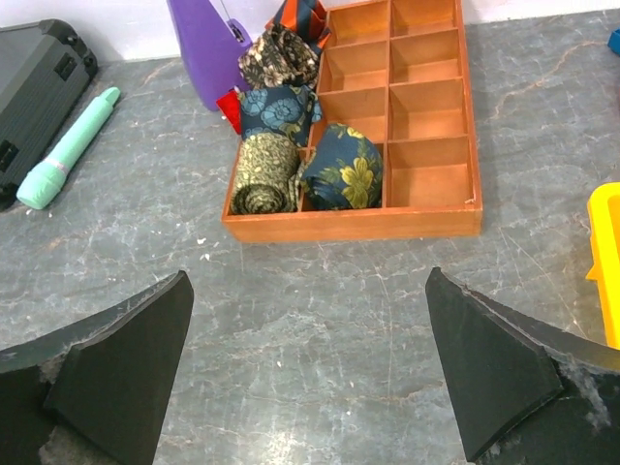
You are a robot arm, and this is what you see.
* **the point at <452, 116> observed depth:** 48.5 cm
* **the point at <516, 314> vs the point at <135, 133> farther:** The point at <135, 133>
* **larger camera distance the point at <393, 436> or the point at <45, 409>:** The point at <393, 436>
